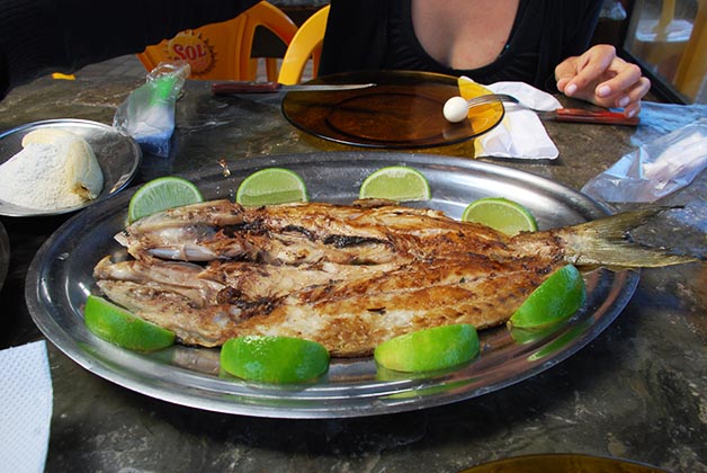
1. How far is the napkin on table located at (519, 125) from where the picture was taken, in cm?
67.2 centimeters
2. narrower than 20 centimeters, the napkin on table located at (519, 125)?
Yes
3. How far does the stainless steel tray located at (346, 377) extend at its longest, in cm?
38.6 centimeters
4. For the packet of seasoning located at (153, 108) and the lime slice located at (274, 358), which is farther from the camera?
The packet of seasoning
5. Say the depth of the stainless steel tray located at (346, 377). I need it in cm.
43.4 centimeters
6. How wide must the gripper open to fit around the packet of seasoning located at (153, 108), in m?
0.049 meters
